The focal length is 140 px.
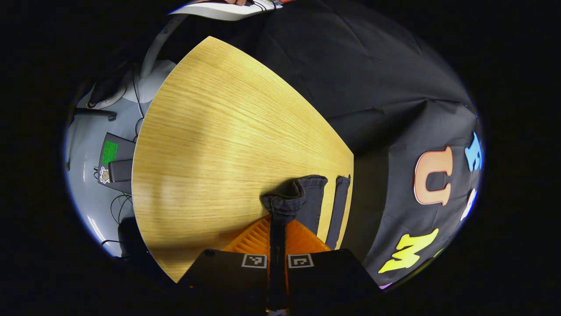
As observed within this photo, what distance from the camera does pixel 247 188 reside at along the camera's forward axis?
0.128 metres

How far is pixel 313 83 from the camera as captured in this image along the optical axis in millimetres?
538

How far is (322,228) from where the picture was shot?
0.989 feet

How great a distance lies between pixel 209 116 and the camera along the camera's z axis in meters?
0.095

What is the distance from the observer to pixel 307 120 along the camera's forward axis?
225mm

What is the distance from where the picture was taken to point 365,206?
566mm

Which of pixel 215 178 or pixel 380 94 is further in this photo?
pixel 380 94

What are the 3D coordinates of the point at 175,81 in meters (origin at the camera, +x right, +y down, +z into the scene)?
(-0.078, -0.068, 0.066)

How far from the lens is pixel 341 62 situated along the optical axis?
0.394 meters

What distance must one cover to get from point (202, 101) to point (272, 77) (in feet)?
0.351

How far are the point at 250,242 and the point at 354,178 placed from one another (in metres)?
0.681

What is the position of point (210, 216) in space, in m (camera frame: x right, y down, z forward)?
(-0.056, 0.051, 0.096)

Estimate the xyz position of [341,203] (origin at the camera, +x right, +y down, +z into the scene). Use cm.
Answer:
(19.7, 15.4, 40.3)

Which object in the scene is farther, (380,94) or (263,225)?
(380,94)

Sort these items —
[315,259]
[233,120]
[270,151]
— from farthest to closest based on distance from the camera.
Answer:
[270,151]
[233,120]
[315,259]

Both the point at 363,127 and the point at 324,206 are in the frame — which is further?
the point at 363,127

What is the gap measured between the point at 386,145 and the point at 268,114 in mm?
618

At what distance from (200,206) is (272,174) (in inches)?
3.41

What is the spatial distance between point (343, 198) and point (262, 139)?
389 mm

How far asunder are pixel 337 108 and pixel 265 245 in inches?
26.63

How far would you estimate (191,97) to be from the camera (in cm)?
8.0

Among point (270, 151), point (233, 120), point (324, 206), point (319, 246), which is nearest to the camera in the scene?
point (319, 246)

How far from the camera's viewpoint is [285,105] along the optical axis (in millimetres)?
175
